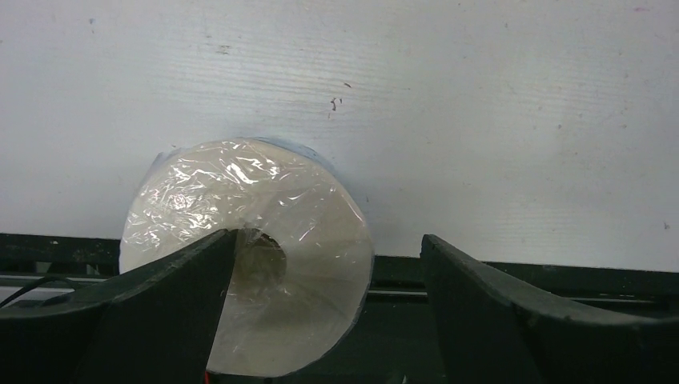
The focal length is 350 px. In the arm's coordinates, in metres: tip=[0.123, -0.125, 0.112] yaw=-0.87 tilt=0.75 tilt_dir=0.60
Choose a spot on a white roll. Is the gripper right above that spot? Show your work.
White roll: pixel (236, 184)
Where the gripper would land: (325, 233)
Gap right in the image ≈ -0.038 m
Gap up in the image ≈ 0.022 m
Image right, in the arm's axes = (cos(yaw), sin(yaw)) = (cos(-0.87), sin(-0.87)) = (0.645, -0.764)
Image up, in the arm's axes = (-sin(yaw), cos(yaw)) = (0.764, 0.645)
Move = gap right × image right + gap up × image up = -0.038 × (0.645, -0.764) + 0.022 × (0.764, 0.645) = (-0.008, 0.043) m
Goal = tip + move = (0.123, -0.125) + (-0.008, 0.043) = (0.115, -0.082) m
Length of the move = √((-0.008)² + 0.043²) = 0.044 m
Lined up (within 0.02 m)? 0.044 ≥ 0.02, so no
